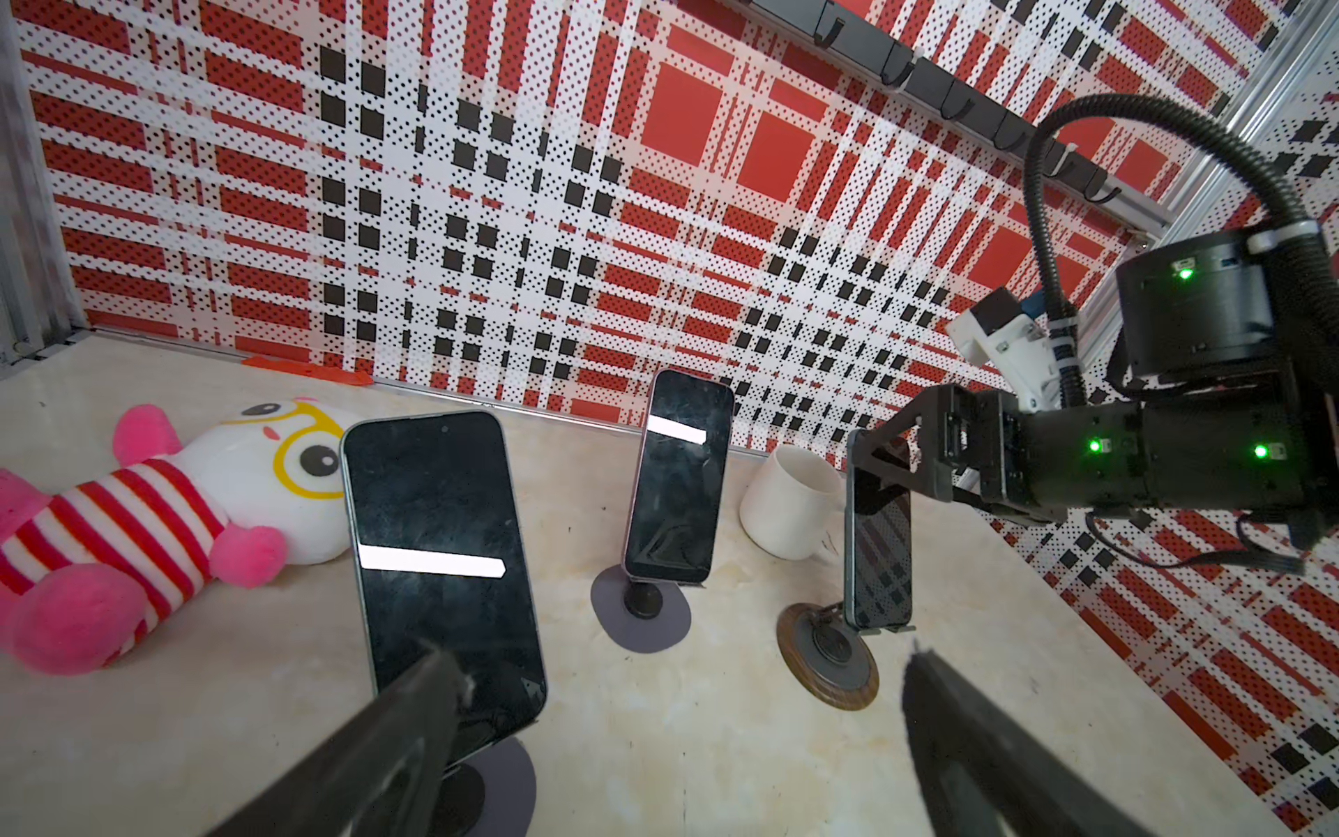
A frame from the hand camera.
### If a divider is placed between the white mug and the plush toy, on which side of it in the image does the plush toy end up, right or left?
left

### Reading across the image the way English is read, which one comes later, the white mug or the plush toy?
the white mug

### With +z pointing forward from the camera, does the plush toy have the lesser z coordinate compared with the white mug?
yes

### Is the sign of range_to(the plush toy) minus range_to(the white mug) negative or positive?
negative

